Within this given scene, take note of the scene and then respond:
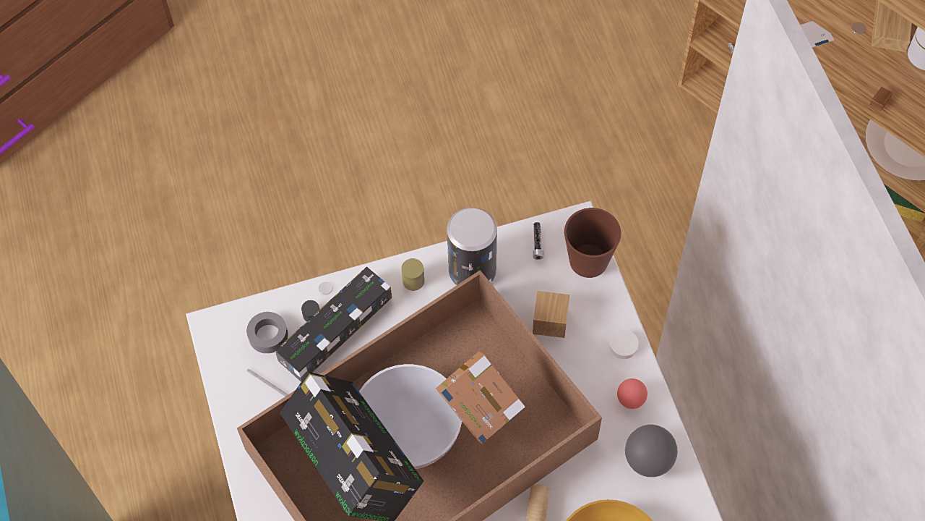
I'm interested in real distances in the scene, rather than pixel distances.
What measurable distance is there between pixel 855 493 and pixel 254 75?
1.65 meters

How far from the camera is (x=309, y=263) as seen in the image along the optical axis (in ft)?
9.34

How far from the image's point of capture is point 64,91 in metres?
2.96

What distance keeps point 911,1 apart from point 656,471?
1017 millimetres

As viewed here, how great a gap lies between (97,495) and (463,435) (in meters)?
0.99

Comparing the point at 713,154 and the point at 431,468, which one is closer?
the point at 431,468

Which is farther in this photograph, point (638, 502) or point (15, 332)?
point (15, 332)

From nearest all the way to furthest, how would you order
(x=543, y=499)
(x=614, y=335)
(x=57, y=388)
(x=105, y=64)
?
(x=543, y=499), (x=614, y=335), (x=57, y=388), (x=105, y=64)

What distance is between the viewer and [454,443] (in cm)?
191.3

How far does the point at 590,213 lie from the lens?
78.52 inches

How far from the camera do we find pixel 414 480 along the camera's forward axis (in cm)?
175.0

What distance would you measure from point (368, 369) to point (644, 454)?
38.5cm

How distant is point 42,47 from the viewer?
282.3cm

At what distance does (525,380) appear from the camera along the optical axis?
1.95 m

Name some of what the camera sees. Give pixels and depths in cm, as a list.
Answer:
- cylinder (412, 274): 199.2 cm

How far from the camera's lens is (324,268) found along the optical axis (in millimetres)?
2841

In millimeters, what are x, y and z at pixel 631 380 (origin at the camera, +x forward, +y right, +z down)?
(1917, 220, 156)

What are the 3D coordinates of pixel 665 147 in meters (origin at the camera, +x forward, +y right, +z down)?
(2.965, 0.409, -0.228)
